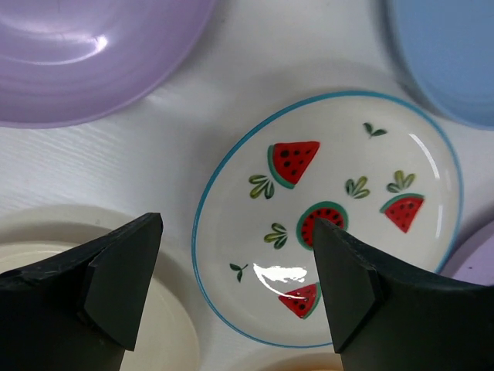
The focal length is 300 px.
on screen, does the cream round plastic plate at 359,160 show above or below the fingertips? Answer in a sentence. In the photo, the cream round plastic plate at 359,160 is above the fingertips.
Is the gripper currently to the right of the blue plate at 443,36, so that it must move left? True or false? False
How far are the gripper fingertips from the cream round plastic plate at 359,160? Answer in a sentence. The straight-line distance between the gripper tips and the cream round plastic plate at 359,160 is 118 mm.
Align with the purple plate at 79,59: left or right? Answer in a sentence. The side of the gripper that the purple plate at 79,59 is on is the left.
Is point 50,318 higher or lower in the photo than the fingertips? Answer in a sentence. Point 50,318 is lower in the photo.
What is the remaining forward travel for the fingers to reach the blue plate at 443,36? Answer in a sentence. Ignoring sideways offset, the blue plate at 443,36 is ahead of the fingertips along the gripper's pointing direction by 116 mm.
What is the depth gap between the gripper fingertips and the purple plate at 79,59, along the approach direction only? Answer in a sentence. In the gripper's forward direction, the gap from the tips to the purple plate at 79,59 measures 78 mm.
